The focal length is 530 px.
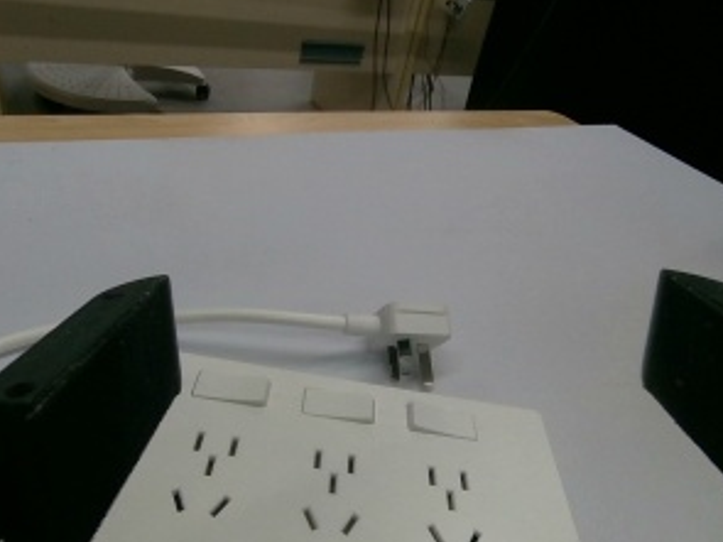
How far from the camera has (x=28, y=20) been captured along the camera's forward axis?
4.070 feet

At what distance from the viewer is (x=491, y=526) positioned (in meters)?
0.192

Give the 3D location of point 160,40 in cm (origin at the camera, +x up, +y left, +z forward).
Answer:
(61.9, 54.0, 141.0)

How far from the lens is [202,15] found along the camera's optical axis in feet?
4.676

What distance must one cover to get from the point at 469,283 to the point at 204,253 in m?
0.172

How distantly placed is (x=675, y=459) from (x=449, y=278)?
0.527 ft

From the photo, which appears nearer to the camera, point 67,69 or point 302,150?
point 302,150

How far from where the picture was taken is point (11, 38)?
1244 mm

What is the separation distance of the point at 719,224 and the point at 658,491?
0.380m

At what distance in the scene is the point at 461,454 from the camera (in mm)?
214

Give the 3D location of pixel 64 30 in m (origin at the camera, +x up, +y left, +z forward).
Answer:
(0.594, 0.733, 1.291)

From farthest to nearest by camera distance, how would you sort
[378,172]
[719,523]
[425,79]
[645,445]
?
[425,79] > [378,172] > [645,445] > [719,523]

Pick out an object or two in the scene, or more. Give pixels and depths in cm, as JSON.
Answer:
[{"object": "white power strip", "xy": [327, 474], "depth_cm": 19.5}]

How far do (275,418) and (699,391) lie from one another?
6.18 inches

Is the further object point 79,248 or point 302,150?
point 302,150

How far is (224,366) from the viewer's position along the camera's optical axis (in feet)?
0.738

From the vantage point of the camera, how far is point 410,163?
0.494 meters

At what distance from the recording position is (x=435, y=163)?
50.5 centimetres
